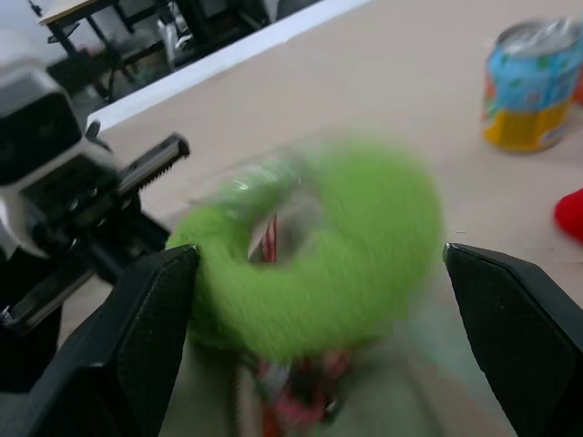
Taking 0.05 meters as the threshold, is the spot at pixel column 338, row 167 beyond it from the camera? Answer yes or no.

Yes

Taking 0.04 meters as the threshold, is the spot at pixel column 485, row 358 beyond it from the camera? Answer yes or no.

Yes

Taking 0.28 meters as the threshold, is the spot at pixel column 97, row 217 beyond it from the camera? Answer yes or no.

No

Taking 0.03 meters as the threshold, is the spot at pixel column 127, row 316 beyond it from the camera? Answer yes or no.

Yes

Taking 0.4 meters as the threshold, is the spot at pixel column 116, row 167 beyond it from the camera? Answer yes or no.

No

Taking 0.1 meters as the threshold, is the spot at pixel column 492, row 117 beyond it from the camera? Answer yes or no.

Yes

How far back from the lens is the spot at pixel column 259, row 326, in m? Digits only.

0.091

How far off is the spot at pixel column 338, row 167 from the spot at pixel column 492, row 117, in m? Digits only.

0.249

